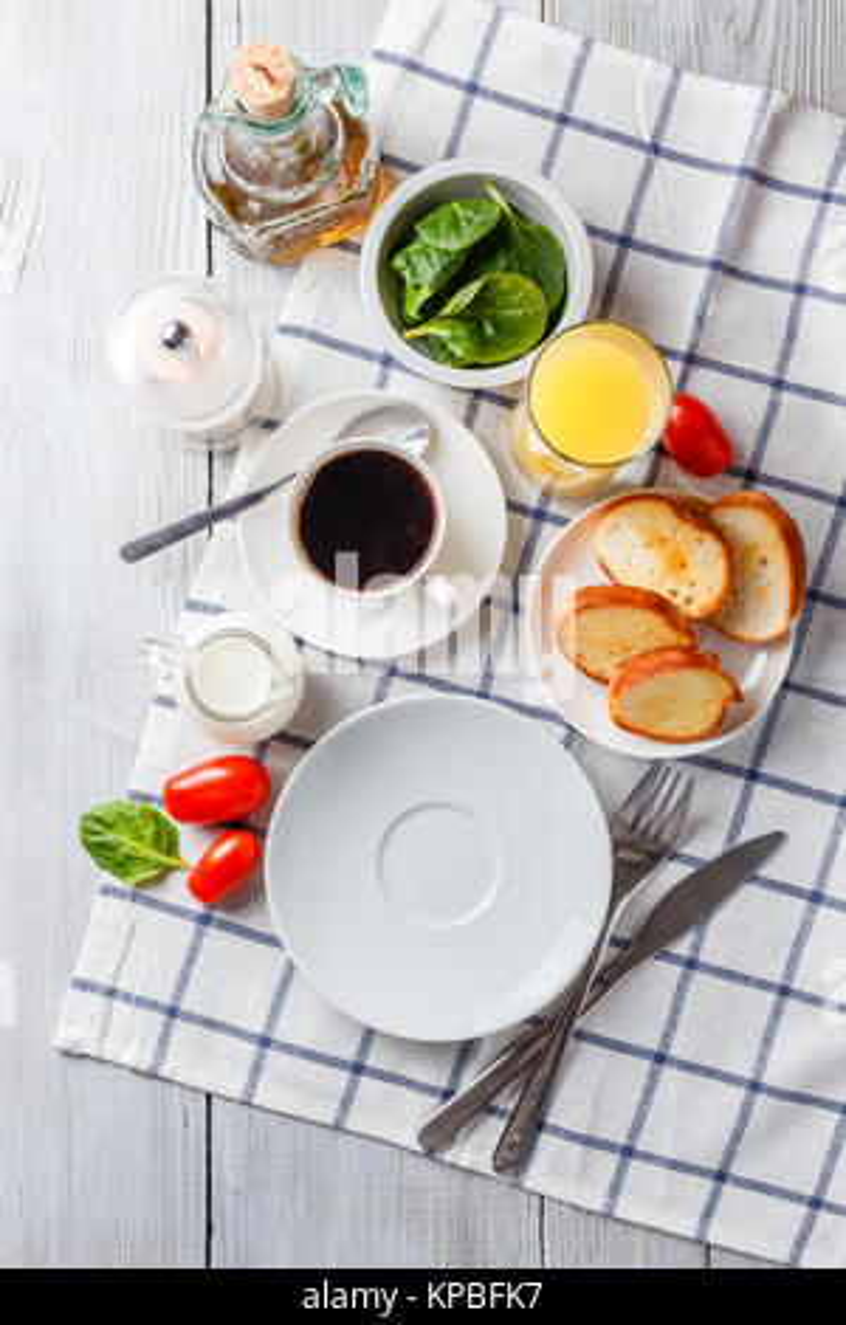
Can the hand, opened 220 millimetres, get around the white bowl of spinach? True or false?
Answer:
True
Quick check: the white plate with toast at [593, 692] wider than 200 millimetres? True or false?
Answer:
False
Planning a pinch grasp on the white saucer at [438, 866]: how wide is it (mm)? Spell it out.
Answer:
One hundred fifty-seven millimetres
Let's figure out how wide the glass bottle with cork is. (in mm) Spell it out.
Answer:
Eighty millimetres
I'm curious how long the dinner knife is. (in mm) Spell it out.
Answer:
Two hundred twenty-one millimetres
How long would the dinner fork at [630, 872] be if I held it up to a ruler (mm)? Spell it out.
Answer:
One hundred ninety-nine millimetres
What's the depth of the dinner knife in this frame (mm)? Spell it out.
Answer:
Nine hundred twenty-four millimetres
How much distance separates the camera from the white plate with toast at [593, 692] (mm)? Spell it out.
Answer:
Nine hundred eighteen millimetres
